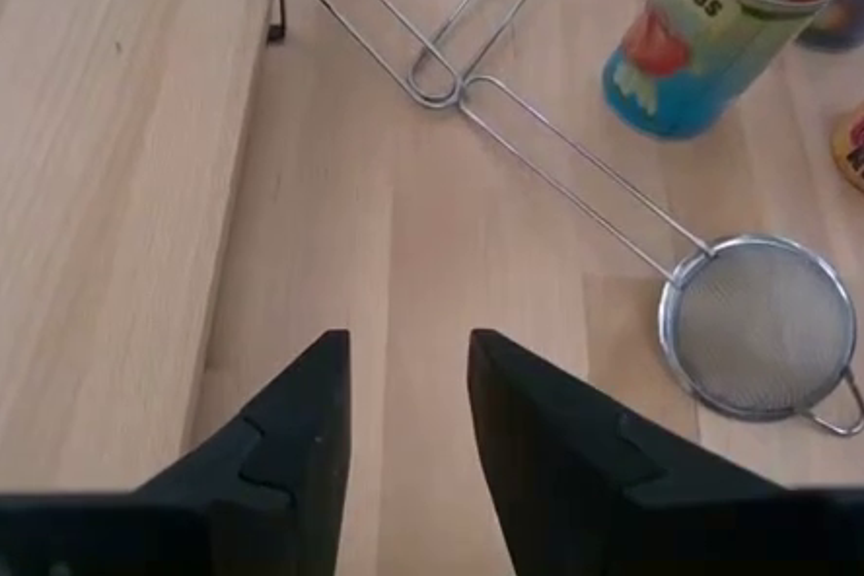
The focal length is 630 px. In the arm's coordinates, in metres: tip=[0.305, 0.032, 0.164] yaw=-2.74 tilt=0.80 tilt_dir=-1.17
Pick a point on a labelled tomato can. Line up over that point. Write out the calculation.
Labelled tomato can: at (705, 36)
Where the gripper would land: (384, 475)
Error right in the image ≈ 0.141 m
Error up in the image ≈ 0.177 m
Image right, in the arm's axes = (cos(yaw), sin(yaw)) = (cos(-2.74), sin(-2.74)) = (-0.920, -0.391)
Image up, in the arm's axes = (-sin(yaw), cos(yaw)) = (0.391, -0.920)
Move = error right × image right + error up × image up = 0.141 × (-0.920, -0.391) + 0.177 × (0.391, -0.920) = (-0.061, -0.218) m
Goal = tip + move = (0.305, 0.032) + (-0.061, -0.218) = (0.244, -0.186) m
Distance to move = √((-0.061)² + (-0.218)²) = 0.226 m
Already lined up (within 0.02 m)? 0.226 ≥ 0.02, so no
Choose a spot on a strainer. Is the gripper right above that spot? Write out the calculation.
Strainer: at (757, 308)
Where the gripper would land: (384, 475)
Error right in the image ≈ 0.162 m
Error up in the image ≈ 0.067 m
Image right, in the arm's axes = (cos(yaw), sin(yaw)) = (cos(-2.74), sin(-2.74)) = (-0.920, -0.391)
Image up, in the arm's axes = (-sin(yaw), cos(yaw)) = (0.391, -0.920)
Move = error right × image right + error up × image up = 0.162 × (-0.920, -0.391) + 0.067 × (0.391, -0.920) = (-0.123, -0.125) m
Goal = tip + move = (0.305, 0.032) + (-0.123, -0.125) = (0.182, -0.093) m
Distance to move = √((-0.123)² + (-0.125)²) = 0.175 m
Lined up (within 0.02 m)? 0.175 ≥ 0.02, so no
